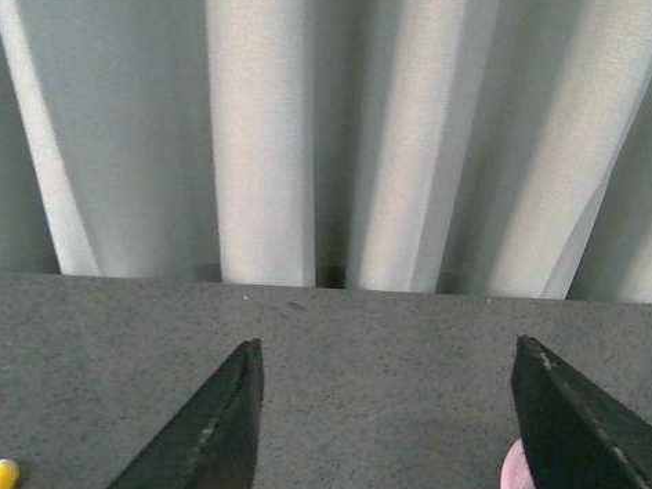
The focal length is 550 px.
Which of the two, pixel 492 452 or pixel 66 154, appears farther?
pixel 66 154

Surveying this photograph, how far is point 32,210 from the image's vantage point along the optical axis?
50.0 cm

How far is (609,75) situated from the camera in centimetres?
38.2

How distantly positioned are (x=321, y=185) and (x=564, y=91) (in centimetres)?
20.4

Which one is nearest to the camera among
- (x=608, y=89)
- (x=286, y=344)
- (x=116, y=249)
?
(x=608, y=89)

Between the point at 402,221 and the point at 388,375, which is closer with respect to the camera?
the point at 388,375

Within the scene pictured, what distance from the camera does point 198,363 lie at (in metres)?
0.421

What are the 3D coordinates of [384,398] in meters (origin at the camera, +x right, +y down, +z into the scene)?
(0.043, 0.113, 0.404)

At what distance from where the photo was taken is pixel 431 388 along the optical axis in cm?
41.4

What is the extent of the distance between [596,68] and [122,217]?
0.384 m

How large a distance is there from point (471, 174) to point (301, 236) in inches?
6.12

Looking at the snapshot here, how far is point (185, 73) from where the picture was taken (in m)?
0.428

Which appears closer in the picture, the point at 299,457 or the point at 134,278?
the point at 299,457

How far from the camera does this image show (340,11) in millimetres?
400

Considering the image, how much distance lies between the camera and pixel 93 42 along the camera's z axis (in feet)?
1.244

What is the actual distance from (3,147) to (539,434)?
19.34 inches

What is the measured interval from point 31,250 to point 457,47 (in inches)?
16.55

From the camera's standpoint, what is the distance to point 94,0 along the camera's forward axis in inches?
14.43

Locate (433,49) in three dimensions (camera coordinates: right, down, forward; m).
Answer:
(0.074, -0.135, 0.378)

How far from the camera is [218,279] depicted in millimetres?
553

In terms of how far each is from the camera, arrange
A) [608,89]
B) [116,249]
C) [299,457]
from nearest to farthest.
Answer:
[299,457] < [608,89] < [116,249]

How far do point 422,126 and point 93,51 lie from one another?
24.0 cm

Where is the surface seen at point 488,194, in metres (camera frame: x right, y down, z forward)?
(0.147, -0.046, 0.499)
